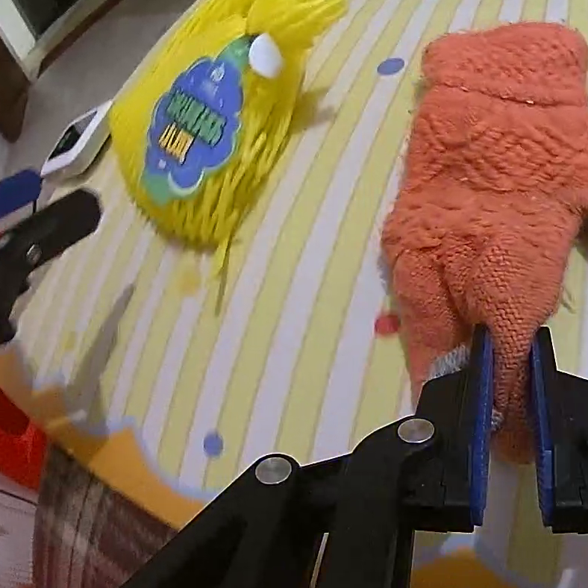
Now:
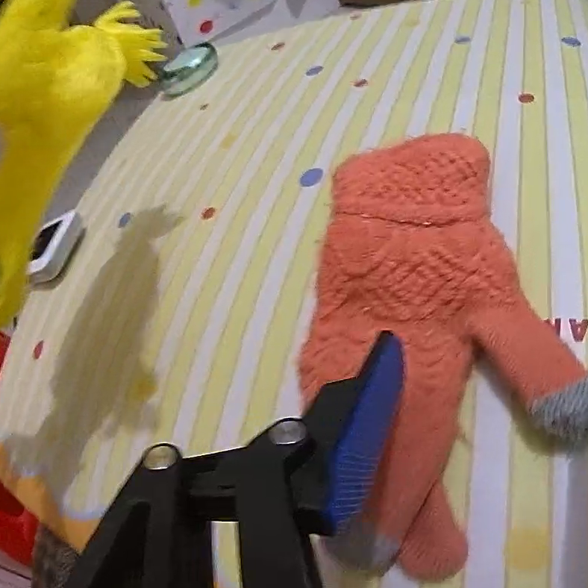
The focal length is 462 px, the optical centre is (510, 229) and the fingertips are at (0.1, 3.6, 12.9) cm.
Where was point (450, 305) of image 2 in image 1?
[555, 179]
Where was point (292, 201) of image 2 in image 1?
[370, 89]
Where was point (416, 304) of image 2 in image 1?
[519, 176]
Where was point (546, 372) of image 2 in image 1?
out of view
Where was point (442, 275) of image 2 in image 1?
[548, 150]
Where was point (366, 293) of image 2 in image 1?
[464, 163]
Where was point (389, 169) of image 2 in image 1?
[487, 49]
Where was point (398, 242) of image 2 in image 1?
[501, 116]
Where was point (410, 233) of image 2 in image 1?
[513, 109]
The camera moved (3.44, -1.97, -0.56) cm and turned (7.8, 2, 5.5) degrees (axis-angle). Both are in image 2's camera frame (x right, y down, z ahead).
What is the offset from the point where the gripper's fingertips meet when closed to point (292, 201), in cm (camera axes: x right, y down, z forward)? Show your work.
Match in image 1: (370, 89)
Lens distortion: too large to triangulate
Depth ≈ 22.9 cm
Right of the camera ≈ -11.8 cm
Down from the camera ≈ -1.5 cm
Offset = (right, down, depth) − fingertips = (-11.8, -1.5, 22.9) − (0.1, 3.6, 12.9) = (-11.9, -5.1, 10.0) cm
If I closed now, would that point be between the fingertips? no
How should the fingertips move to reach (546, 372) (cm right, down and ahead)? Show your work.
Match in image 1: out of view, so can't triangulate
Depth ≈ 14.4 cm
Right of the camera ≈ 1.2 cm
Down from the camera ≈ 4.6 cm
Offset = (right, down, depth) − fingertips = (1.2, 4.6, 14.4) − (0.1, 3.6, 12.9) = (1.1, 1.0, 1.5) cm
If I closed now, would that point be between the fingertips? maybe
